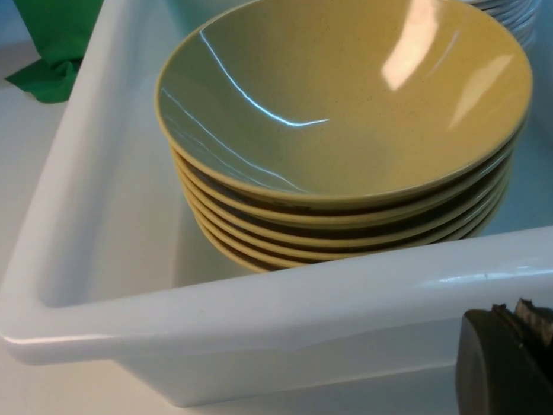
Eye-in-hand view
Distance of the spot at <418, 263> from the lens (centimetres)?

About 22.4 centimetres from the camera.

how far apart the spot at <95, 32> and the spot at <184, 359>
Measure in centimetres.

Around 28.7 centimetres.

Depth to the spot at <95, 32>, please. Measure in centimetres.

Around 44.5 centimetres.

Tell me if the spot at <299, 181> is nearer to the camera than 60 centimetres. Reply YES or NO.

YES

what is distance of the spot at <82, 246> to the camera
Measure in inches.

Somewhere near 12.2 inches.

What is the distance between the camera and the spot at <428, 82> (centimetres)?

Maybe 37.4 centimetres.

